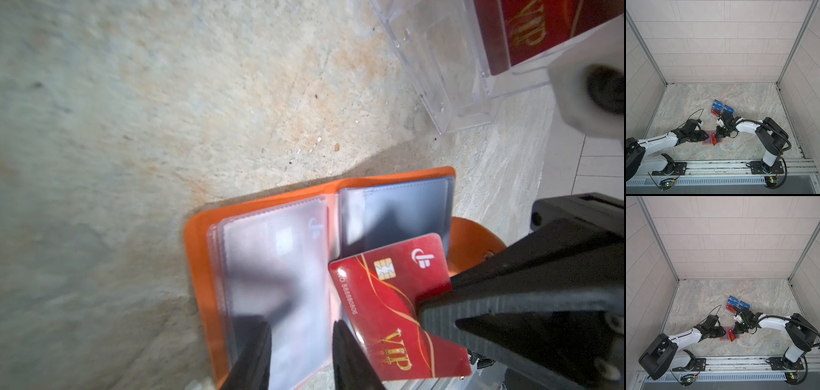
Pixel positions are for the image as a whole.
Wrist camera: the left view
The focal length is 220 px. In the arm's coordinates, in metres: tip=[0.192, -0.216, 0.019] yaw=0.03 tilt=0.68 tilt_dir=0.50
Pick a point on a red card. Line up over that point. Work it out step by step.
Red card: pixel (382, 303)
Spot straight below the gripper: (289, 324)
Error right in the picture ≈ 0.047 m
Error up in the picture ≈ 0.001 m
Picture right, in the arm's axes = (cos(yaw), sin(yaw)) = (cos(0.03), sin(0.03)) = (1.000, 0.030)
Picture up, in the arm's axes = (-sin(yaw), cos(yaw)) = (-0.030, 1.000)
Move = error right × picture right + error up × picture up = 0.047 × (1.000, 0.030) + 0.001 × (-0.030, 1.000) = (0.047, 0.002) m
New position = tip + move = (0.192, -0.216) + (0.047, 0.002) = (0.239, -0.214) m
Length of the move = √(0.047² + 0.002²) = 0.047 m
Lined up already (within 0.02 m)? 0.047 ≥ 0.02, so no
